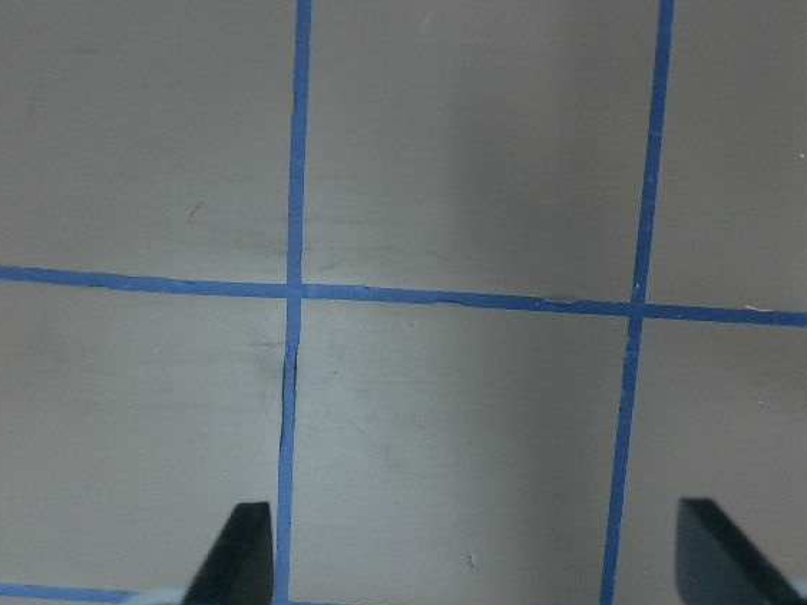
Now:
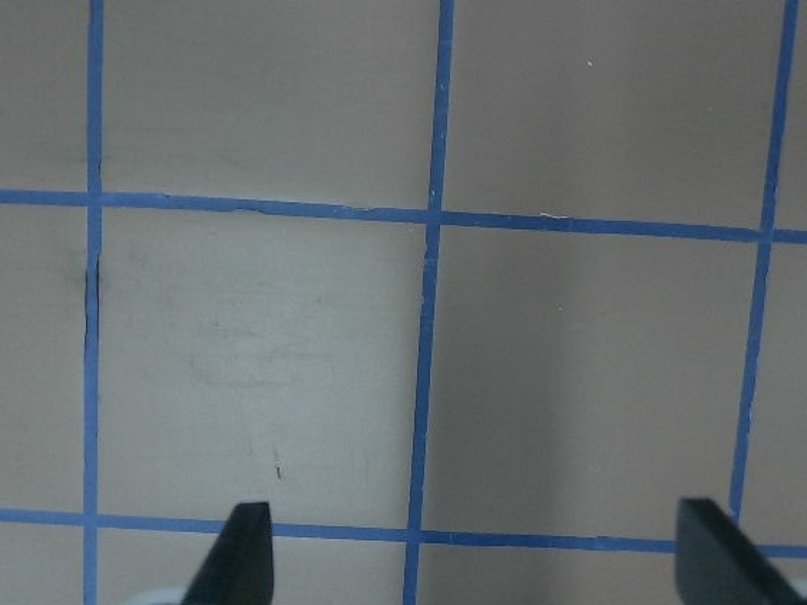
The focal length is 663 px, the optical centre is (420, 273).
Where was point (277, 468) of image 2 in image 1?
[470, 557]
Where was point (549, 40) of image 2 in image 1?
[762, 132]
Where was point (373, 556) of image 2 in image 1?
out of view
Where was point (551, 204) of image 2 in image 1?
[756, 297]
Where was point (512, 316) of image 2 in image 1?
[712, 408]
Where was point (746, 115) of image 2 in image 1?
out of view
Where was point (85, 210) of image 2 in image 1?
[284, 301]
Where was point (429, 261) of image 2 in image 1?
[630, 354]
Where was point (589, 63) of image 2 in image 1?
[802, 155]
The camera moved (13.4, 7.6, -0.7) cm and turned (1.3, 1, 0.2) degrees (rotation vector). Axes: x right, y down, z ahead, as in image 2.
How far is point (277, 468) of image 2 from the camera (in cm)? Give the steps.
Same point in image 1: (470, 557)
Lens distortion: small
Without the rotation = (470, 557) rotated by (-1.3, -1, -0.2) degrees = (460, 574)
Shift in x = 460 - 277 = 183 px
Pixels from centre = 460 - 420 = 40 px
Depth = (focal length * move right - pixels from centre * move ahead) / shift = (663 * 13.4 - 40 * (-0.7)) / 183 = (8884.2 - (-28)) / 183 = 8912.2 / 183 = 48.7 cm
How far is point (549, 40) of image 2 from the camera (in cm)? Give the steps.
Same point in image 1: (762, 132)
Lens distortion: small
Without the rotation = (762, 132) rotated by (-1.3, -1, -0.2) degrees = (746, 148)
Shift in x = 746 - 549 = 197 px
Pixels from centre = 746 - 420 = 326 px
Depth = (focal length * move right - pixels from centre * move ahead) / shift = (663 * 13.4 - 326 * (-0.7)) / 197 = (8884.2 - (-228.2)) / 197 = 9112.4 / 197 = 46.3 cm
